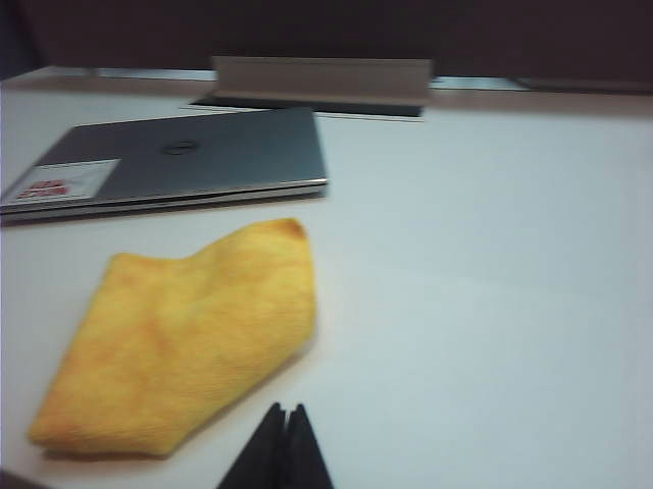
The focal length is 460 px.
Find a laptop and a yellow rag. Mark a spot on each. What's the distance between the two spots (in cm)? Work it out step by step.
Laptop: at (153, 163), depth ≈ 50.4 cm
Yellow rag: at (178, 335), depth ≈ 26.7 cm
Gap across the image ≈ 17.5 cm
Depth gap = 50.4 − 26.7 = 23.7 cm
Distance = √(gap across the image² + depth gap²) = √(17.5² + 23.7²) = 29.5 cm
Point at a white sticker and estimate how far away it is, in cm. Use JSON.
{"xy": [76, 180], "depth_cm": 47.7}
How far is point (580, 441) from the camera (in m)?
0.23
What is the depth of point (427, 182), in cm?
47.3
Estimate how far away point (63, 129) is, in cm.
67.8
